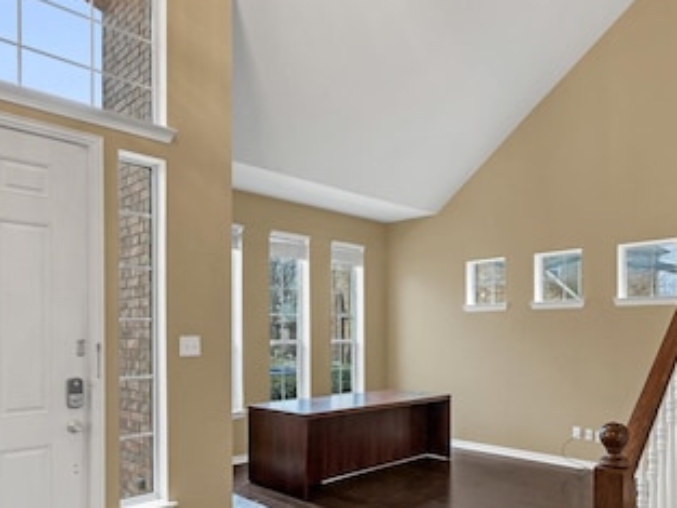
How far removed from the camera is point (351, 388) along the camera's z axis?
713 centimetres

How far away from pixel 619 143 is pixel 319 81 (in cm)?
278

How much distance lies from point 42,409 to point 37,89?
5.23 ft

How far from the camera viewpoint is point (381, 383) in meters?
7.31

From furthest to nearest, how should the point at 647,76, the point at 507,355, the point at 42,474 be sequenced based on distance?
the point at 507,355, the point at 647,76, the point at 42,474

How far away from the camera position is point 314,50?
15.8ft

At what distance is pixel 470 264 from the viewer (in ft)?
21.2

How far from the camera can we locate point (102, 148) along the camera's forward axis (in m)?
3.40

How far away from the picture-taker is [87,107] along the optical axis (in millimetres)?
3324

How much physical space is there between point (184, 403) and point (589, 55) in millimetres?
4807

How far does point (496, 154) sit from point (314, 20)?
2573mm

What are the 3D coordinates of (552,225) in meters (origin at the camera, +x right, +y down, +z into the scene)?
(2.21, -0.27, 5.60)

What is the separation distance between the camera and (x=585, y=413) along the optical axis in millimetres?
5056

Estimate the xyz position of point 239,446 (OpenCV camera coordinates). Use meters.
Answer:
(-1.02, 2.08, 6.04)

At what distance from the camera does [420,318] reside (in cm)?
698

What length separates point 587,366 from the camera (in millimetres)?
5116

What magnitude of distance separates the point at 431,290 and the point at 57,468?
15.3 ft

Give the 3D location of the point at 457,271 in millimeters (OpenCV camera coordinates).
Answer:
(1443, 229, 6581)

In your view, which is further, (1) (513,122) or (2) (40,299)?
(1) (513,122)

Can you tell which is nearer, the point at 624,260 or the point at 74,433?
the point at 74,433

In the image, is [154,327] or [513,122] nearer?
[154,327]

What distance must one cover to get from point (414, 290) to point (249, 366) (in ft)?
7.35

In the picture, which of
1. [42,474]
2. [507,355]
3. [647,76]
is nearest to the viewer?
[42,474]
